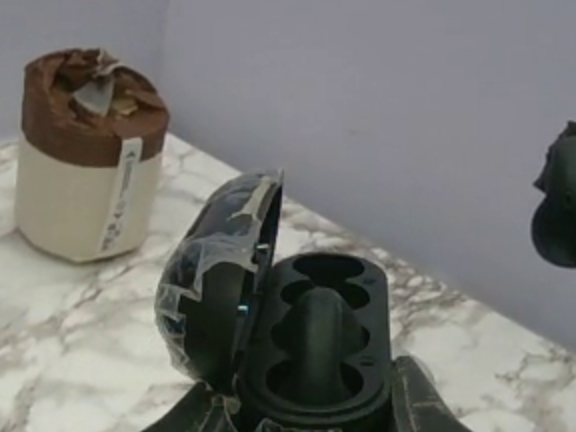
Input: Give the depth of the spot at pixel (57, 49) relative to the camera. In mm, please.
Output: 799 mm
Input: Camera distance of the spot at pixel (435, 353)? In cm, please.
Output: 62.9 cm
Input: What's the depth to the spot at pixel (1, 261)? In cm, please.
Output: 61.5 cm
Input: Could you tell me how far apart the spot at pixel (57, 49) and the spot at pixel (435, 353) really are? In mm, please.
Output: 472 mm
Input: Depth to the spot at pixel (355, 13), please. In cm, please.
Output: 76.5 cm
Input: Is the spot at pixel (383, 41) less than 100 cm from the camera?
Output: Yes
